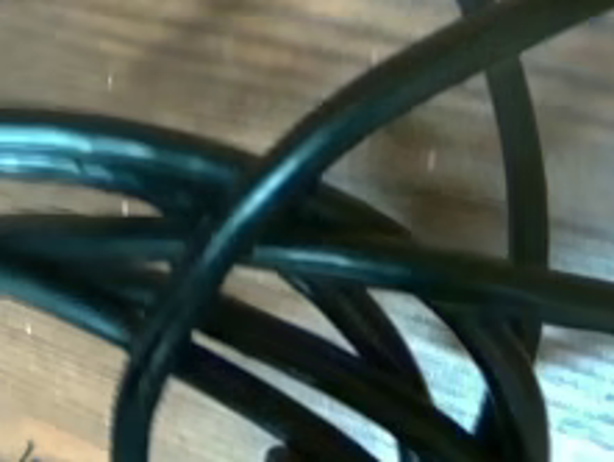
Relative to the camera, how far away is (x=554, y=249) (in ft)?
0.559

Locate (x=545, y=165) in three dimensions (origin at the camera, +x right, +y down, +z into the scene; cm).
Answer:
(4.0, -1.2, 16.5)

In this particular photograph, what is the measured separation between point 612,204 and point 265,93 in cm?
6.6

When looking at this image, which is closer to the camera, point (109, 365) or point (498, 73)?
point (498, 73)

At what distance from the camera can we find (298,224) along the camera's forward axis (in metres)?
0.094

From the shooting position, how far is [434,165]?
0.173 meters

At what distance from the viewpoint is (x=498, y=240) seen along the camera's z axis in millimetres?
174

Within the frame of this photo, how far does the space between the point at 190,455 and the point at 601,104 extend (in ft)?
0.417

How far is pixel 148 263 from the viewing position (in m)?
0.096

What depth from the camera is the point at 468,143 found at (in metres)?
0.169

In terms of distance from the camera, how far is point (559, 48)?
15.7 cm

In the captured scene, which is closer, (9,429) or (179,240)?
(179,240)

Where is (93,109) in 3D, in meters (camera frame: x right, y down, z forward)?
(-0.049, -0.028, 0.200)

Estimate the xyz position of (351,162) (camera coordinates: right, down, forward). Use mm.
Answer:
(8, -13, 179)

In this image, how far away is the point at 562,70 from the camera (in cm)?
15.8

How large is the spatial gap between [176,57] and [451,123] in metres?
0.058

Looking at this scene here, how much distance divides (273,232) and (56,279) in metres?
0.025

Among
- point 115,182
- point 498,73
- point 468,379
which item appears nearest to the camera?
point 115,182

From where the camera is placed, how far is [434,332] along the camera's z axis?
7.37 inches

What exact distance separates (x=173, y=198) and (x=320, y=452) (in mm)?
31

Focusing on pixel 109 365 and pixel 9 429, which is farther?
pixel 9 429

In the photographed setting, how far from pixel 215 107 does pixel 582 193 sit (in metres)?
0.071

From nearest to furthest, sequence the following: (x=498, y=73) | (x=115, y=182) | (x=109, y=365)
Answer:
(x=115, y=182), (x=498, y=73), (x=109, y=365)
